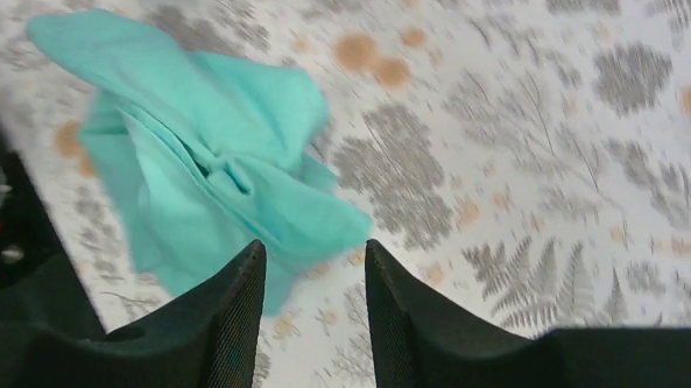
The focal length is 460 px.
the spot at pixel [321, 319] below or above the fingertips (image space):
below
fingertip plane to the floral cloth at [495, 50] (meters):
0.268
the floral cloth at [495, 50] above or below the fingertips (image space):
above
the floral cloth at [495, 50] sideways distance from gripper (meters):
right by 0.155
